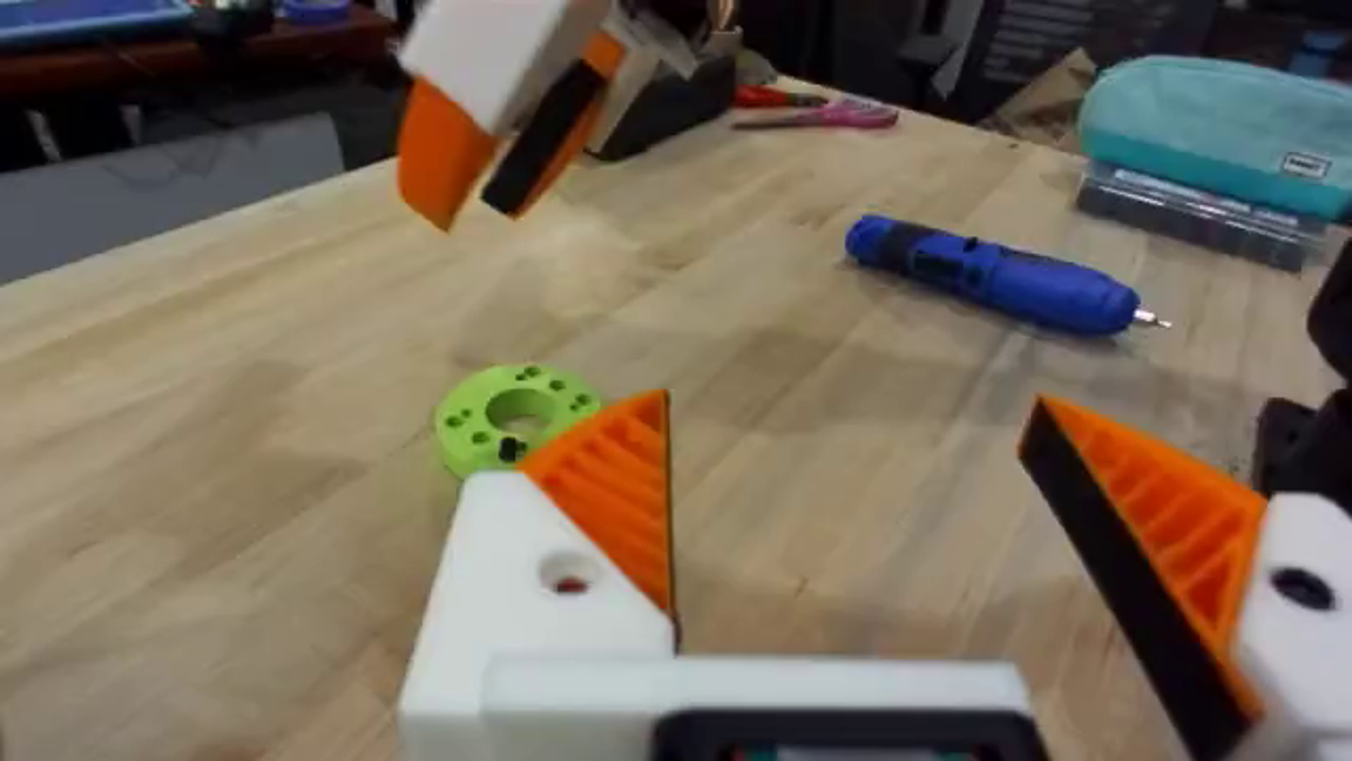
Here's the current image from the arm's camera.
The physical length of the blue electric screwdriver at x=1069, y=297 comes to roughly 247 mm.
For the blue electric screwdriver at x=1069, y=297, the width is 45 mm.
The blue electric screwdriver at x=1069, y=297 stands 44 mm high.
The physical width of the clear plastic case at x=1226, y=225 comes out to 46 mm.
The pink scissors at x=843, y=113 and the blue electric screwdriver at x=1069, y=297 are 424 mm apart.
